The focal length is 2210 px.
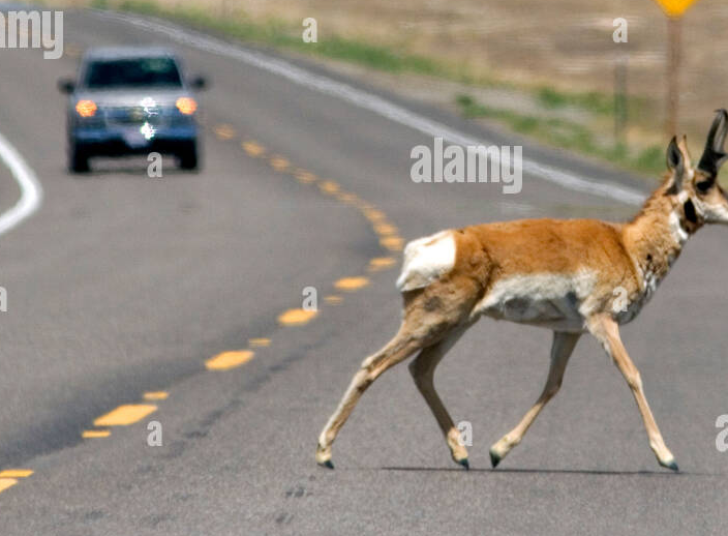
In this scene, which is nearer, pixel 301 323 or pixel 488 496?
pixel 488 496

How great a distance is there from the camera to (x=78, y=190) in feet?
103

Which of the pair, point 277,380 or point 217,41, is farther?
point 217,41

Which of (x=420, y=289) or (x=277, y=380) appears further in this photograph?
(x=277, y=380)

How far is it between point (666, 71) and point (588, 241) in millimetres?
56068

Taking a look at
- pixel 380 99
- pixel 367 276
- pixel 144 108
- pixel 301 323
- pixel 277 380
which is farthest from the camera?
pixel 380 99

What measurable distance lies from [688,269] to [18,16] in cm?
5318

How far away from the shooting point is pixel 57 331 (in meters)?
15.5

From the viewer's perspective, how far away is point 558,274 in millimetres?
9436

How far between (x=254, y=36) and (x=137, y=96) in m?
31.4

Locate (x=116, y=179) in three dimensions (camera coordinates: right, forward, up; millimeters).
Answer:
(-3731, 33468, 1335)

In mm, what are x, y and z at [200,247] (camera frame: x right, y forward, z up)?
(-1669, 22603, 207)

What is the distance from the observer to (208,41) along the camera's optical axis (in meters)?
61.6

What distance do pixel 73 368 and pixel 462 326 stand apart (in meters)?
4.67

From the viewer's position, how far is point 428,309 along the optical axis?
30.7ft

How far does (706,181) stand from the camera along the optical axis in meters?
9.82

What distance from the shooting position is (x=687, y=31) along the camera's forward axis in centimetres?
7669

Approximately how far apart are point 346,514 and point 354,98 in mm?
39725

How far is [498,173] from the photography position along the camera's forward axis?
34.8 metres

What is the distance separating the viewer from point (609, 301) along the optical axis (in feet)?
31.4

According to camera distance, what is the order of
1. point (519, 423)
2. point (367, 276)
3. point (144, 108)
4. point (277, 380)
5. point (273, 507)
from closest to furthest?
point (273, 507) < point (519, 423) < point (277, 380) < point (367, 276) < point (144, 108)

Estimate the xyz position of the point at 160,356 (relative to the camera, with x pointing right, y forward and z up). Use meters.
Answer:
(-1.29, 14.12, -0.56)

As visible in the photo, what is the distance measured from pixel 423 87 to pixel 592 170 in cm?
1700
